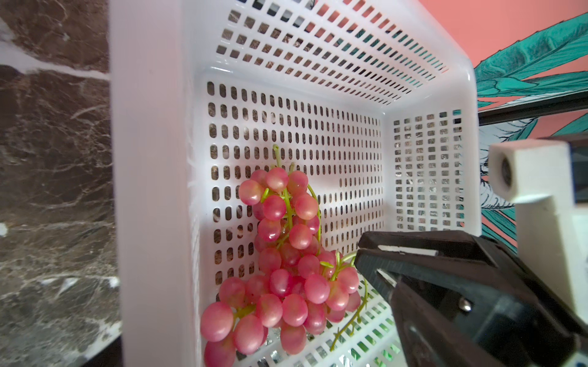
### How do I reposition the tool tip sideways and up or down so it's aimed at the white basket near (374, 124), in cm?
right 12.7, up 1.7

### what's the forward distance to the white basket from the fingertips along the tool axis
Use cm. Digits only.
24.5

